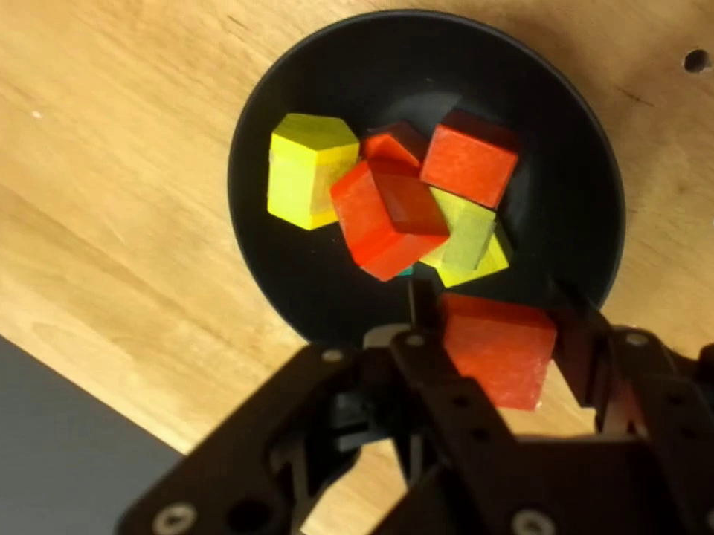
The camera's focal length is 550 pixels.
1. Which border of the frame, left or right, lies nearest the held red block seen at (500,353)?
right
2. If the robot exchanged the positions of the held red block seen at (500,353) and the yellow block seen at (310,172), would the held red block seen at (500,353) appear on the left or right of the yellow block seen at (310,172)?
left
3. Suppose one were moved onto the camera's line of sight to the other, both keeping their distances. Which of the yellow block seen at (310,172) or the held red block seen at (500,353) would do the blocking?
the held red block
